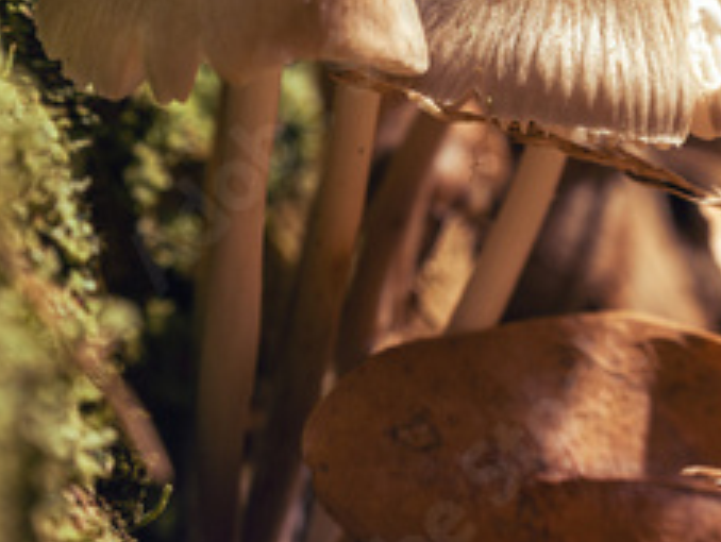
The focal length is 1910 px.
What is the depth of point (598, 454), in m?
0.151
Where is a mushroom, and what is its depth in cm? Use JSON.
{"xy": [585, 27], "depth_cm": 14.0}
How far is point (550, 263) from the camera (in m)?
0.180
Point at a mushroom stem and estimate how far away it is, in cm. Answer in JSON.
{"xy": [390, 237], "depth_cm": 16.6}
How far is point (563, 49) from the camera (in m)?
0.139
